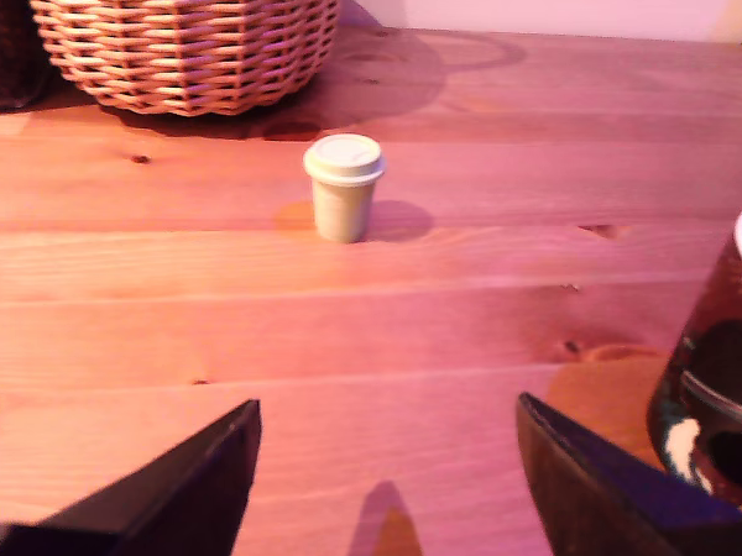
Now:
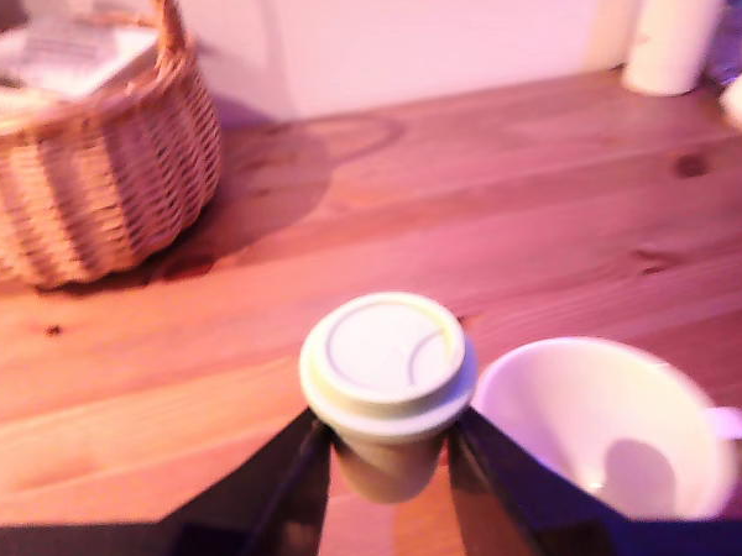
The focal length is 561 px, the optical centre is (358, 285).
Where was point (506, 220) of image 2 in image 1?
[646, 149]
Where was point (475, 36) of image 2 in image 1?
out of view
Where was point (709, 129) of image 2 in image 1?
out of view
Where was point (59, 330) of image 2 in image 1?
[147, 160]
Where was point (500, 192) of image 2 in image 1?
[635, 123]
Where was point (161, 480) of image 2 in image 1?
[264, 316]
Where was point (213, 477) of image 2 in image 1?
[326, 323]
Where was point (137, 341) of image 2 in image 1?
[235, 185]
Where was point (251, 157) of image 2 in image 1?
[357, 51]
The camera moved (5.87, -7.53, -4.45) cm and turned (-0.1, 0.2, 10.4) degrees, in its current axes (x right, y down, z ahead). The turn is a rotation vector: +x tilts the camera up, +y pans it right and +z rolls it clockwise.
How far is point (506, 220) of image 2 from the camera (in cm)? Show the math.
In image 1: (646, 149)
Lens distortion: small
Without the rotation = (646, 149) rotated by (0.1, -0.2, -10.4) degrees = (614, 99)
Parallax in y = 99 − 220 = -121 px
Pixels from centre = 99 − 285 = -186 px
Depth = (focal length × move down − pixels from centre × move ahead) ÷ parallax = (561 × (-7.53) − (-186) × (-4.45)) ÷ (-121) = (-4224.33 − 827.7) ÷ (-121) = -5052.03 ÷ (-121) = 41.8 cm
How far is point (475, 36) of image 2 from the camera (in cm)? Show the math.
In image 1: out of view, so can't triangulate
Estimated depth ≈ 56.2 cm
